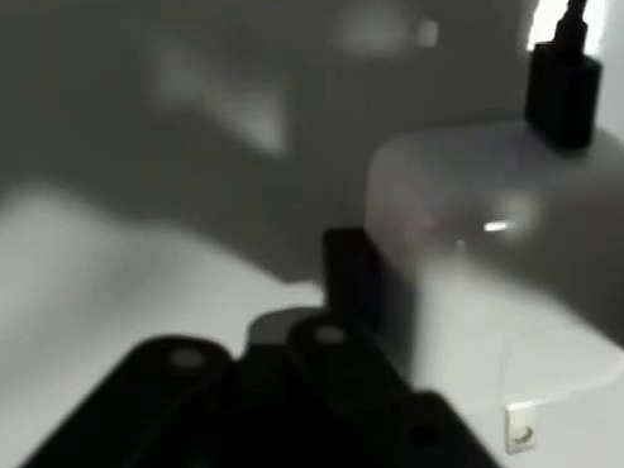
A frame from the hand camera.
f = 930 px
Q: I'd like the distance from the camera to the white block at pixel <522, 232>. In mm, please.
A: 142mm
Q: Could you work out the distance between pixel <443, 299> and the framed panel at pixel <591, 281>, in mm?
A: I can't answer that: there isn't a framed panel in the photo.
